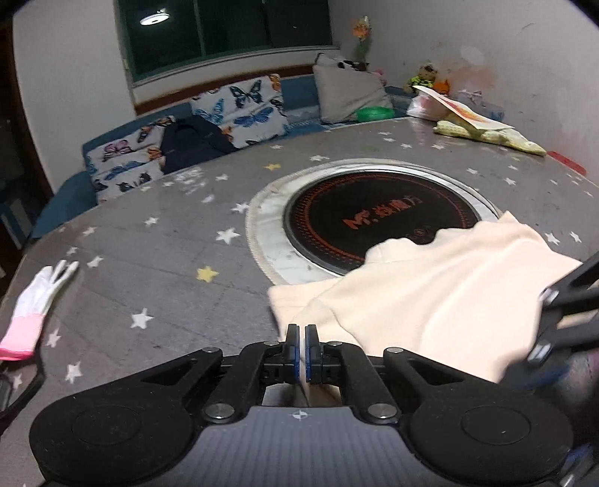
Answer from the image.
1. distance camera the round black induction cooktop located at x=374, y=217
306 mm
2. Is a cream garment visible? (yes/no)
Yes
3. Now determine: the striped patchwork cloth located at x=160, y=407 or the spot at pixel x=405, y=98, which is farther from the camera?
I don't see a striped patchwork cloth.
